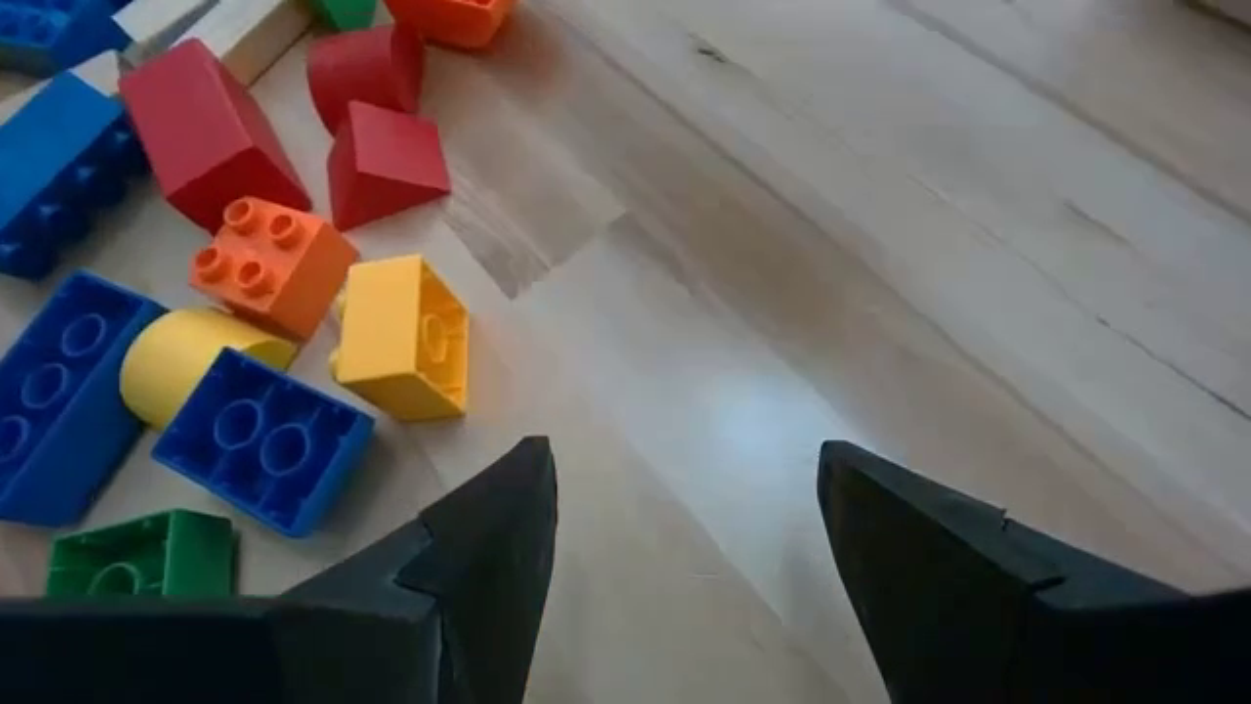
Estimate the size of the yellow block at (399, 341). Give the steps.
Actual size ~ 4.2 cm
Endpoints: (399, 257), (399, 419)
Size in the image = 419 - 257 = 162 px
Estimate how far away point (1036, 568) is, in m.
0.063
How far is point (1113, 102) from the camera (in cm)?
17.8
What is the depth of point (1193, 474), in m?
0.139
